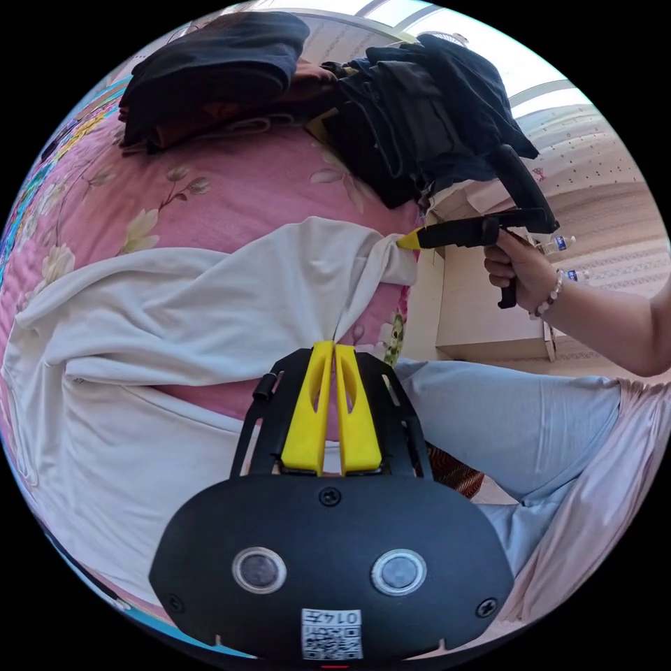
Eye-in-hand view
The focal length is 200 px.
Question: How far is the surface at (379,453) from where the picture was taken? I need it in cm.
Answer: about 6 cm

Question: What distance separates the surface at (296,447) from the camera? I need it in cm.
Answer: about 6 cm

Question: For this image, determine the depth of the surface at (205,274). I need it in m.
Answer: about 0.16 m

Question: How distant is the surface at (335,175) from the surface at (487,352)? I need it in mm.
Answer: about 1299 mm

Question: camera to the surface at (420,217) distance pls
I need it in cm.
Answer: about 35 cm

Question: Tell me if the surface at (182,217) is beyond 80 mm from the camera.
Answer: yep

